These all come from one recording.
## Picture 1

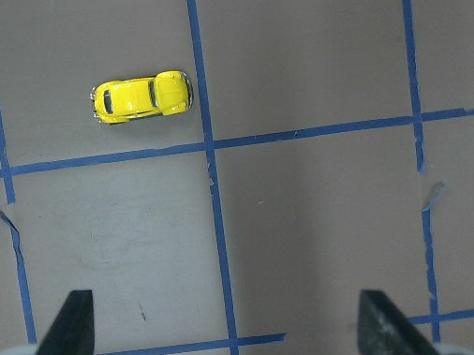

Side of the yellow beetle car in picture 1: left.
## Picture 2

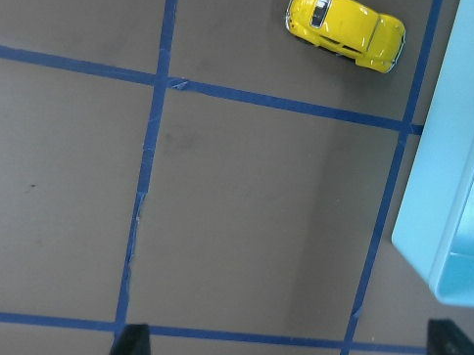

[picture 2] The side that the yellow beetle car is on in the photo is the right.
